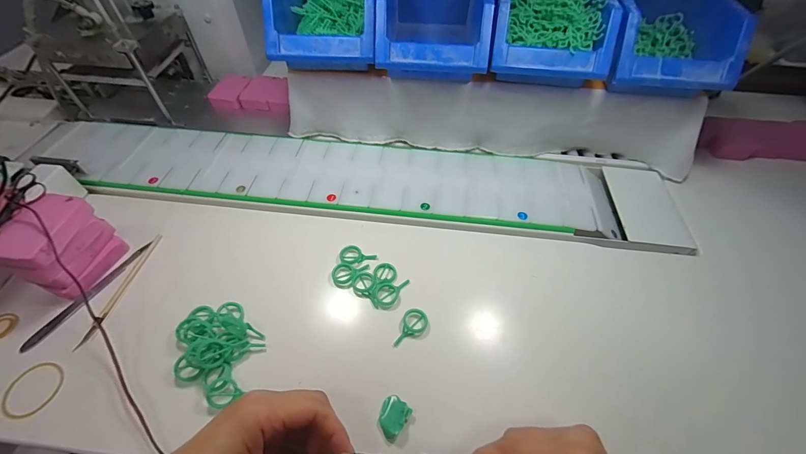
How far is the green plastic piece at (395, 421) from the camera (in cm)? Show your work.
Edges: (406, 403), (384, 436)
Real size across the line of sight ≈ 3.2 cm
Size in pixels = √((406 - 384)² + (436 - 403)²) = 40 px
Focal length ≈ 340 px
Depth = focal length · real size / size in pixels = 340 · 3.2 / 40 = 27.2 cm
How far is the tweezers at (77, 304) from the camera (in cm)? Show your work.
Edges: (18, 352), (151, 243)
Real size across the line of sight ≈ 17.3 cm
Size in pixels = √((151 - 18)² + (352 - 243)²) = 172 px
Depth = focal length · real size / size in pixels = 340 · 17.3 / 172 = 34.2 cm
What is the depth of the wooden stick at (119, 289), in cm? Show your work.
Edges: (160, 235), (81, 346)
Real size across the line of sight ≈ 14.1 cm
Size in pixels = √((160 - 81)² + (346 - 235)²) = 136 px
Depth = focal length · real size / size in pixels = 340 · 14.1 / 136 = 35.2 cm
